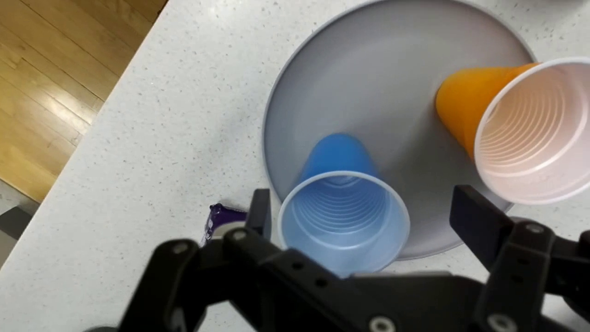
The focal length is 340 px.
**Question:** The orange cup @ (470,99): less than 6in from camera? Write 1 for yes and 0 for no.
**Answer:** 0

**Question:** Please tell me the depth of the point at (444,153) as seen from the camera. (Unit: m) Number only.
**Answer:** 0.337

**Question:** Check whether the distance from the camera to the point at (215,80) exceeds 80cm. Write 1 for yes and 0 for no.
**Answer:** 0

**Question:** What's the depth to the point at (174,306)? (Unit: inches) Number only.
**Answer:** 3.3

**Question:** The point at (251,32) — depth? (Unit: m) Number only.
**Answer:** 0.306

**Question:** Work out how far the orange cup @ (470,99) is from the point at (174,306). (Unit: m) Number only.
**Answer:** 0.219

